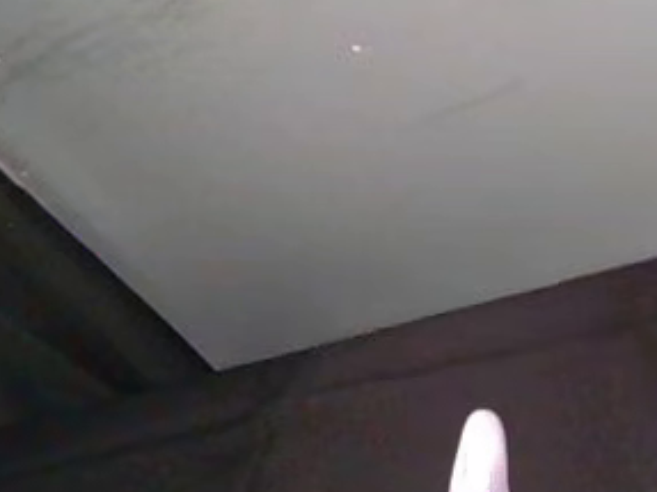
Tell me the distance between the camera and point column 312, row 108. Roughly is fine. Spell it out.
eight hundred seven millimetres
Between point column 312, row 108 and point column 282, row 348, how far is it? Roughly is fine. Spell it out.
three hundred fifty-five millimetres
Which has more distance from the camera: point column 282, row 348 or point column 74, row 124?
point column 282, row 348
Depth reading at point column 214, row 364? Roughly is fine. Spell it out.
one thousand one hundred seventeen millimetres
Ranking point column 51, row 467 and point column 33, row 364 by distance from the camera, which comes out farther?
point column 33, row 364
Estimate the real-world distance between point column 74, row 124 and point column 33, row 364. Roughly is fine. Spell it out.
two hundred seventy-six millimetres
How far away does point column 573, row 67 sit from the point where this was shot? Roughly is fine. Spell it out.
seven hundred thirteen millimetres
